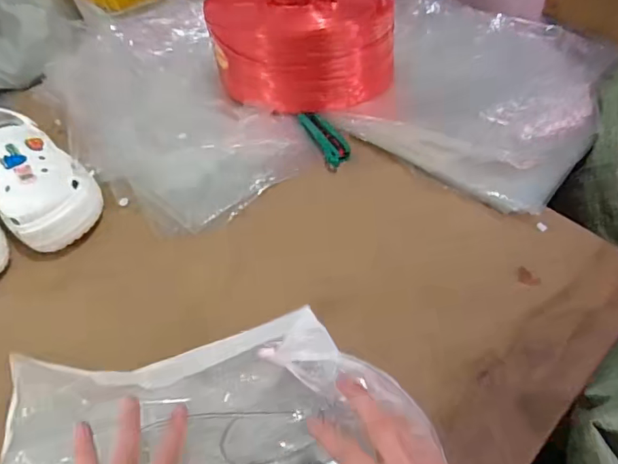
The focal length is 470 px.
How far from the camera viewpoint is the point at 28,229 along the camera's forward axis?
1.977ft

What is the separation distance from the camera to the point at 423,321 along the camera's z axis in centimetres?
49.9

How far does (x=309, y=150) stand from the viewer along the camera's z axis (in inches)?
26.43

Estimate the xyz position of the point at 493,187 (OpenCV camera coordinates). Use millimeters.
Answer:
(229, -55, 551)

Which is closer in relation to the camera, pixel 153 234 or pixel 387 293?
pixel 387 293

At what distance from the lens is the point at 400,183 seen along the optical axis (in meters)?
0.60

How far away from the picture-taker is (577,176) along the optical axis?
619 millimetres

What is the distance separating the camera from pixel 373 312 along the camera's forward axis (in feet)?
1.72

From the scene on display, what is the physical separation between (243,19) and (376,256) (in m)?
0.42

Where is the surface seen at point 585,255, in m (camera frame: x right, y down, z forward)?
(0.320, 0.027, 0.498)

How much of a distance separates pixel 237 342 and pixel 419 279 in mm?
208

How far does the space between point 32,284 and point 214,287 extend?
8.64 inches

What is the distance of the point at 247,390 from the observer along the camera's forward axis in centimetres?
46.3

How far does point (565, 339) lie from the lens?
0.46 m

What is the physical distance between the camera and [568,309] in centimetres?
47.1

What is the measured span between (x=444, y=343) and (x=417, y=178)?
8.98 inches

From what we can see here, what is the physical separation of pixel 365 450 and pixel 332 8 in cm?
58.9

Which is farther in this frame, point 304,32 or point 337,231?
point 304,32

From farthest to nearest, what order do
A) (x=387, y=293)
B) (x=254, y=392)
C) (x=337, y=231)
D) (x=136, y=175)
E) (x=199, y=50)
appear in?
(x=199, y=50) > (x=136, y=175) > (x=337, y=231) > (x=387, y=293) > (x=254, y=392)

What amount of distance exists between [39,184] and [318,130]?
1.158 ft

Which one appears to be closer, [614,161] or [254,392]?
[254,392]

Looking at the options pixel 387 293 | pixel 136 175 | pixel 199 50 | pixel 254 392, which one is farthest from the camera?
pixel 199 50

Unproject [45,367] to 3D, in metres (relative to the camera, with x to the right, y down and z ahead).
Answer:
(-0.233, 0.123, 0.452)
